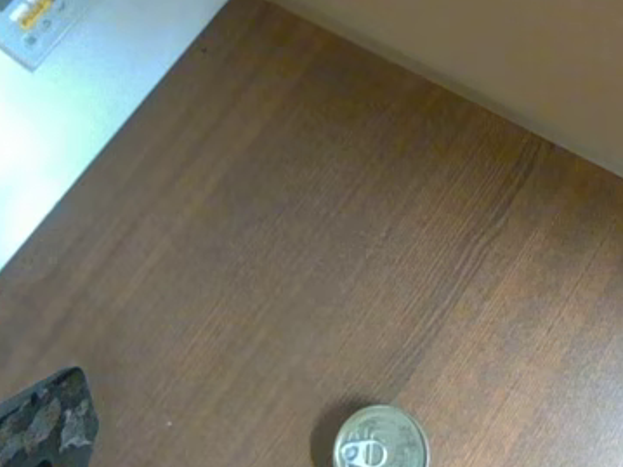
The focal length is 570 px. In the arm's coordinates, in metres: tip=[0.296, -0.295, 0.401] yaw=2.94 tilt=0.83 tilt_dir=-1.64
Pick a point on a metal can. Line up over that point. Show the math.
Metal can: pixel (380, 450)
Where the gripper would land: (460, 416)
Gap right in the picture ~ -0.063 m
Gap up in the picture ~ -0.025 m
Picture right, in the arm's axes = (cos(yaw), sin(yaw)) = (cos(2.94), sin(2.94)) = (-0.980, 0.200)
Picture up, in the arm's axes = (-sin(yaw), cos(yaw)) = (-0.200, -0.980)
Move = gap right * picture right + gap up * picture up = -0.063 * (-0.980, 0.200) + (-0.025) * (-0.200, -0.980) = (0.067, 0.012) m
Goal = tip + move = (0.296, -0.295) + (0.067, 0.012) = (0.363, -0.283) m
Length of the move = sqrt(0.067**2 + 0.012**2) = 0.068 m
Lined up before moving (within 0.02 m)? 0.068 >= 0.02, so no
